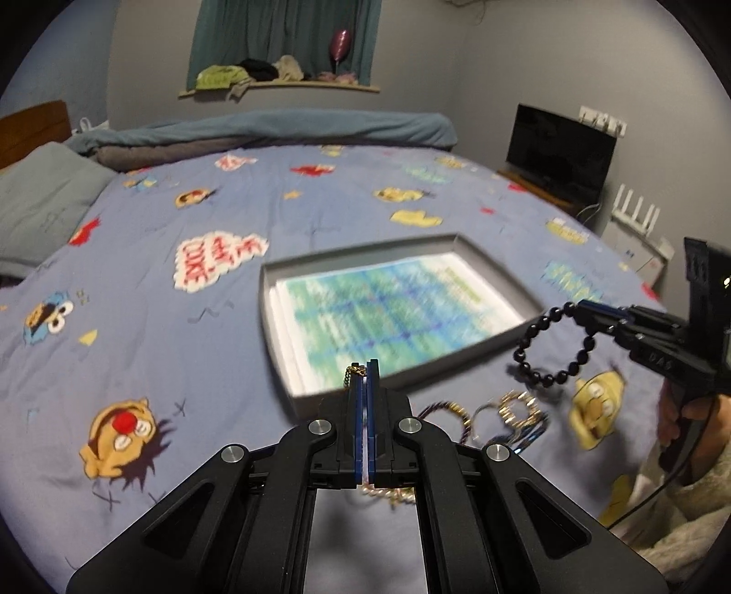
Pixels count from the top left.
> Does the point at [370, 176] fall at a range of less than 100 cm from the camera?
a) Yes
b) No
a) Yes
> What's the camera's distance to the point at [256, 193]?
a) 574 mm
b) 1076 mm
a) 574 mm
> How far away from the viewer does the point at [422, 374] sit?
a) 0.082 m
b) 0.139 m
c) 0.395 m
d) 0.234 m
d) 0.234 m
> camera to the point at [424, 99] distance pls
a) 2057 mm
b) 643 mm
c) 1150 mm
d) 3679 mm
a) 2057 mm
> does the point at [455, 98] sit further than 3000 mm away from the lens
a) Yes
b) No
b) No
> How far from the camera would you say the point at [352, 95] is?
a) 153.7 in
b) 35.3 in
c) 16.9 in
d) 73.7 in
d) 73.7 in
